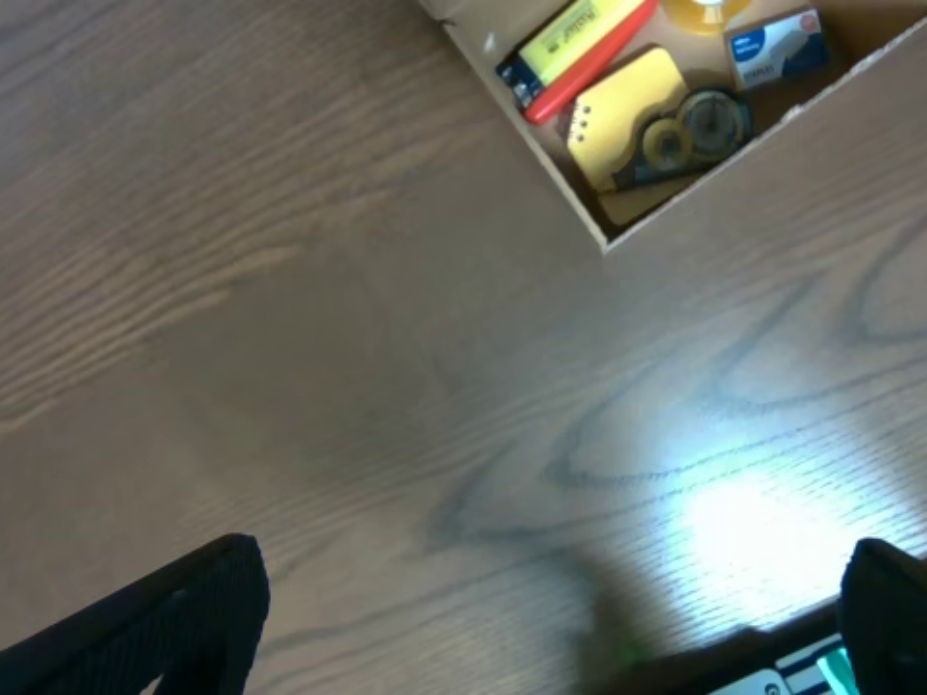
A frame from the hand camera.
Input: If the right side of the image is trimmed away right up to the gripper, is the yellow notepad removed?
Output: yes
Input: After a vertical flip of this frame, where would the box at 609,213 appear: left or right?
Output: right
